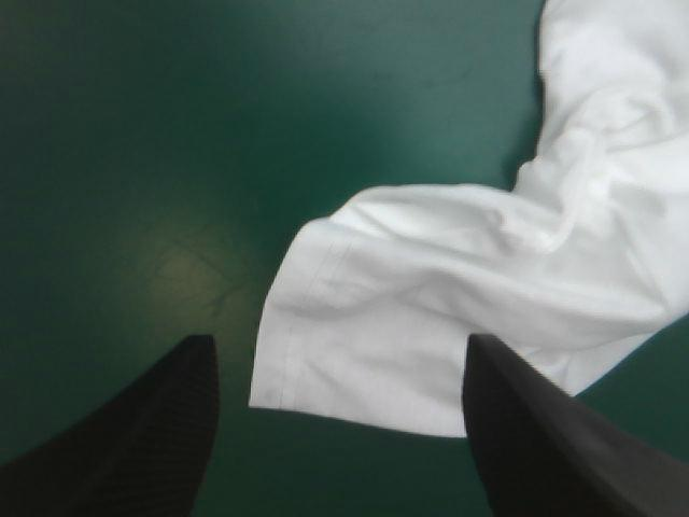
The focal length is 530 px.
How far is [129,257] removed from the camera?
0.225 m

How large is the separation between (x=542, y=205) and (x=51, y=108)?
0.196 metres

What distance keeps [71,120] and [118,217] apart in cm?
4.2

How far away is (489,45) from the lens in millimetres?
200

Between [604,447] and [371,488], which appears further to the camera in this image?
[371,488]

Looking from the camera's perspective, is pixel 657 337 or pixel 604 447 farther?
pixel 657 337

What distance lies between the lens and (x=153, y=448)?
3.26 inches

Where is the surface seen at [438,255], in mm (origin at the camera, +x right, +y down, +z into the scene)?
(39, 10, 213)

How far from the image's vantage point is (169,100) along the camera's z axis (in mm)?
210

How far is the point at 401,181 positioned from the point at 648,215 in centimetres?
9.5

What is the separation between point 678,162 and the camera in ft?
0.663

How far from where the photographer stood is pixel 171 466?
0.091m

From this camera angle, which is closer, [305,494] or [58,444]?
[58,444]

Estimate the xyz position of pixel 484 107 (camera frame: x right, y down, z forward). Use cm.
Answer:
(5.5, -4.8, 20.5)

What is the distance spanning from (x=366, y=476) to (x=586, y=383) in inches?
4.08

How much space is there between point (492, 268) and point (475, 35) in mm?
89

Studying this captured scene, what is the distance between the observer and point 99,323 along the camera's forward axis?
0.233 metres

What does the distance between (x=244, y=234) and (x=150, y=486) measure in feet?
0.472

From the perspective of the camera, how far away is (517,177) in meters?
0.210

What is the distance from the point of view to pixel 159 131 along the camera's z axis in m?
0.213

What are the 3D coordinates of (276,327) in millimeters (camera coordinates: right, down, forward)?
(-27, 41, 227)
